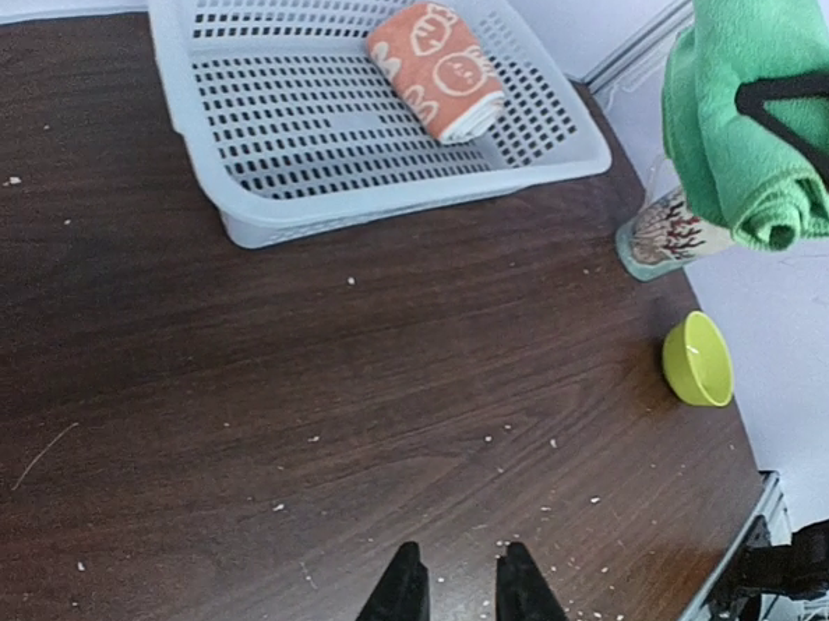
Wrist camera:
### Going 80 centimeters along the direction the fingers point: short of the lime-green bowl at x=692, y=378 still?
Nope.

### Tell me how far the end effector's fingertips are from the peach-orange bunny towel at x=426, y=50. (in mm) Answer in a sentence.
The distance from the fingertips to the peach-orange bunny towel at x=426, y=50 is 414 millimeters.

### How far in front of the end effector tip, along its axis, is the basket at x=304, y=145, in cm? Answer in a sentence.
Along the tool axis, the basket at x=304, y=145 sits beyond the tool tip by 29.3 centimeters.

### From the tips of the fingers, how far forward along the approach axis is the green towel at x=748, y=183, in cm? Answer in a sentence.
In the gripper's forward direction, the gap from the tips to the green towel at x=748, y=183 measures 12.8 centimeters.

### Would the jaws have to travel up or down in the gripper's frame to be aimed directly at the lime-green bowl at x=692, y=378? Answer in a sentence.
For pointing at the lime-green bowl at x=692, y=378, the required vertical shift in gripper coordinates is down.

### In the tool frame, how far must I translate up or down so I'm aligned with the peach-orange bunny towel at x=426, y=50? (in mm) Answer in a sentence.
For the arm to point straight at the peach-orange bunny towel at x=426, y=50, its up/down shift in the tool frame is 153 millimeters up.

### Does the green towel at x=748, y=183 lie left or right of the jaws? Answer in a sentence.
Measured against the claw, the green towel at x=748, y=183 lies right.

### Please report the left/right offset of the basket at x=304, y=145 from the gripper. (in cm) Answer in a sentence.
Laterally, the basket at x=304, y=145 lies away from the gripper tips by 12.2 centimeters to the left.

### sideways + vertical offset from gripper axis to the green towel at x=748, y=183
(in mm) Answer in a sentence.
The in-plane displacement from the gripper axis to the green towel at x=748, y=183 amounts to 130 millimeters to the right and 69 millimeters up.

